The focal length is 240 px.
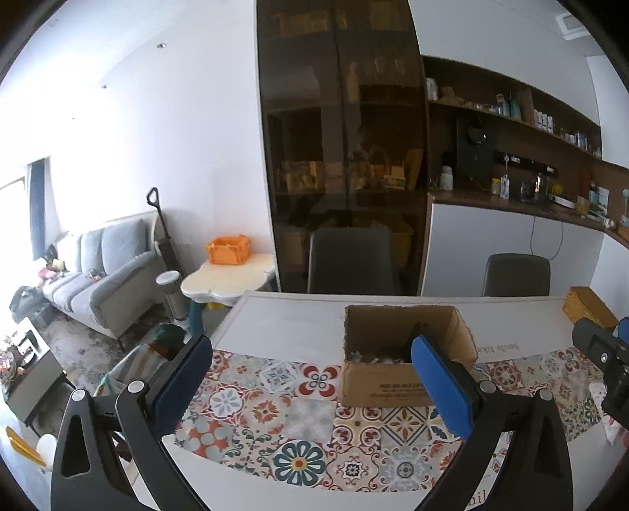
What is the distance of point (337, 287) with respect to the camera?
42.32 inches

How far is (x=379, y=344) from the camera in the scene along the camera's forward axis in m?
0.508

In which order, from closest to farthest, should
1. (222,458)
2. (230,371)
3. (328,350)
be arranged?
1. (222,458)
2. (230,371)
3. (328,350)

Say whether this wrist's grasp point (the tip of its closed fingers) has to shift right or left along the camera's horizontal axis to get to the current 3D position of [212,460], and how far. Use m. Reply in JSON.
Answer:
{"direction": "left", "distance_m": 0.182}

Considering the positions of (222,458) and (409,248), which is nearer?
(222,458)

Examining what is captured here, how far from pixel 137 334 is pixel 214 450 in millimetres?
1888

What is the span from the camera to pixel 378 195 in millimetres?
1217

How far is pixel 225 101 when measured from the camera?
135.8cm

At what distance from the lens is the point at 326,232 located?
41.60 inches

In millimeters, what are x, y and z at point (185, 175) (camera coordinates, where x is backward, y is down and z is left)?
(-1655, -739, 1016)

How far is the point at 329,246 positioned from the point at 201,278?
3.073 feet

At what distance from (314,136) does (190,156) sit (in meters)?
1.097

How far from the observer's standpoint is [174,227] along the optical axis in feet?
6.151

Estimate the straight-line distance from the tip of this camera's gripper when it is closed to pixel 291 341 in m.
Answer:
0.508

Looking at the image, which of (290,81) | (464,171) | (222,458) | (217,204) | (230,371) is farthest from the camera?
(217,204)

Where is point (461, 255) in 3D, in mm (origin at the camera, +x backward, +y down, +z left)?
(-1070, -60, -768)

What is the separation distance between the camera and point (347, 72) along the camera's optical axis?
35.36 inches

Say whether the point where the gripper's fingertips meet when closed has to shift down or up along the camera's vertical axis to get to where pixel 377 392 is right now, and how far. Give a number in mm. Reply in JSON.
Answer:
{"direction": "down", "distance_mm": 188}

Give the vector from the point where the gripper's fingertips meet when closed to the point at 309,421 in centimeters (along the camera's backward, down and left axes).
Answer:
(-26.6, 26.2, 0.5)

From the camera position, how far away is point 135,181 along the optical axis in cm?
175.9

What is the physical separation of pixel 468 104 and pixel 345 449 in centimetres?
159.9

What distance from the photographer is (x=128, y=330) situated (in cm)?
165.5

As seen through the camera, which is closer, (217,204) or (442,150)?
(442,150)

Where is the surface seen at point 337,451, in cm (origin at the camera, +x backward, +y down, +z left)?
(-33.4, 32.3, -4.5)

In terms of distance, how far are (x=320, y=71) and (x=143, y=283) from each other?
6.571 feet

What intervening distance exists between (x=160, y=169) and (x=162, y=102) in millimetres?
610

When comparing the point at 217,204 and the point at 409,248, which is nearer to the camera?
the point at 409,248
